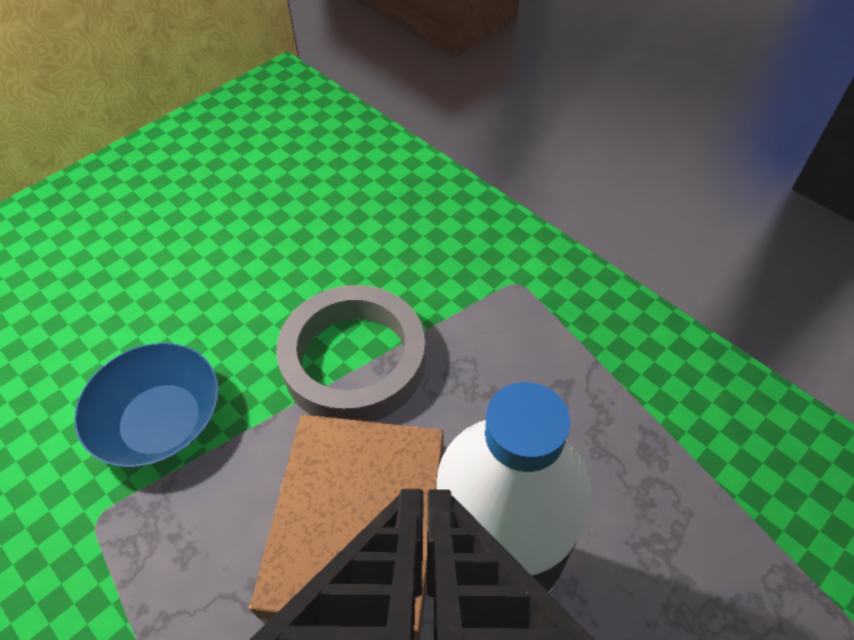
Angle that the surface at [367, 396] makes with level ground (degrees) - 1°
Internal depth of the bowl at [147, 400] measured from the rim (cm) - 2.4 cm
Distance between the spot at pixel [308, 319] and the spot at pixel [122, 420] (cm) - 14.4 cm
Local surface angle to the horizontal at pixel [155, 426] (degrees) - 0°
